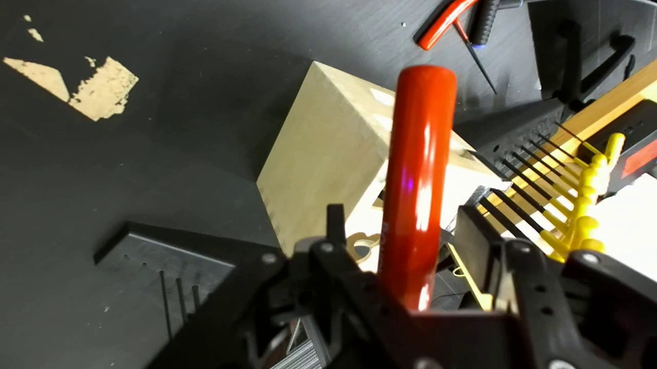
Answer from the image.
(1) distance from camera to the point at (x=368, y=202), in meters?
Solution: around 0.257 meters
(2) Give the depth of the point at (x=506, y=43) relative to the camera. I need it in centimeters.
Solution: around 40.4 centimeters
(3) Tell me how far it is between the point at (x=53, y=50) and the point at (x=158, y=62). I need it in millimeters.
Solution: around 64 millimeters
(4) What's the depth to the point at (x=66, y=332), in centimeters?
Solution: around 42.7 centimeters
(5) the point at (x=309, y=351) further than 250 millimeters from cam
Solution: yes
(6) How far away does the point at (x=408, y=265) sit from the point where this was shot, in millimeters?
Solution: around 122 millimeters
